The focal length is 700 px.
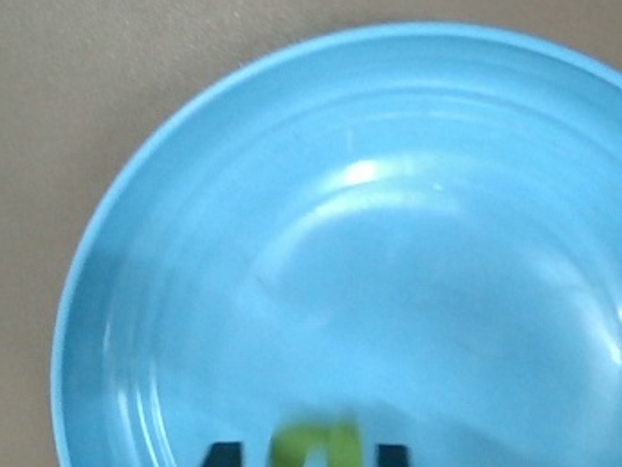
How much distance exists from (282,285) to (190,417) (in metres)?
0.049

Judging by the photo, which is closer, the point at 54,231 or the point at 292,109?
the point at 292,109

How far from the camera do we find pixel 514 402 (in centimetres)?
19.8

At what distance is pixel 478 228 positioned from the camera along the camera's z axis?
19.5 centimetres

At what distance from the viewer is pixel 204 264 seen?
20.3 centimetres

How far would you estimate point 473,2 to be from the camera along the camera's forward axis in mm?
195

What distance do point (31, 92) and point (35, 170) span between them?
0.91 inches

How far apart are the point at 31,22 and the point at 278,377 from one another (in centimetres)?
12.8

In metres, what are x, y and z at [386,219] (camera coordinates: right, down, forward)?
(0.022, -0.004, 0.198)

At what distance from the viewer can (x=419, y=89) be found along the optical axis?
0.186 m

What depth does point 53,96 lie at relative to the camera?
0.213 meters

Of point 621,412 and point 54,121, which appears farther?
point 54,121

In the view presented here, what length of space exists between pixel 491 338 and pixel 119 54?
0.446 feet

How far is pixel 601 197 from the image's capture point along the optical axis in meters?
0.185

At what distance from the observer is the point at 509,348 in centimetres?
19.7

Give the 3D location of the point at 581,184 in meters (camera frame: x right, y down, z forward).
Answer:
(0.073, -0.013, 0.186)

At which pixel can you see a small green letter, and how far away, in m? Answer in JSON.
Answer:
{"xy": [343, 466], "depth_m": 0.204}

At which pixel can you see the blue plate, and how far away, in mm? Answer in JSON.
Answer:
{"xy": [527, 255], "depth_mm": 193}

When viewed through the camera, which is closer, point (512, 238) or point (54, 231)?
point (512, 238)
